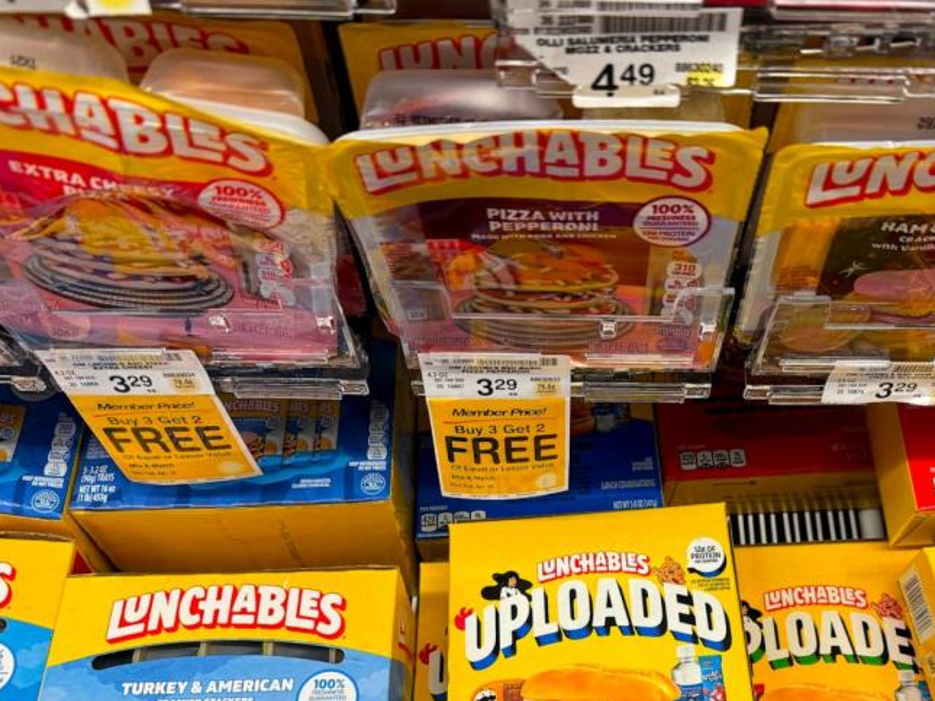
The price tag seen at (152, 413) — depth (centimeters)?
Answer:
approx. 63.5 centimeters
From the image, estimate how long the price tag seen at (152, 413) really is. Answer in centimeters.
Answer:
approx. 11.7 centimeters
